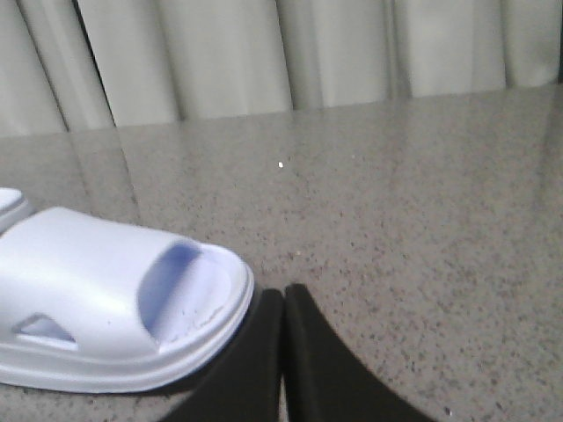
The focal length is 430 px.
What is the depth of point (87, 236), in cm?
23.1
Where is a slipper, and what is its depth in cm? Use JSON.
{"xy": [114, 307], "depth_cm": 19.4}
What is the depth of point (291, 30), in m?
0.576
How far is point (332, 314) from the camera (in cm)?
23.2
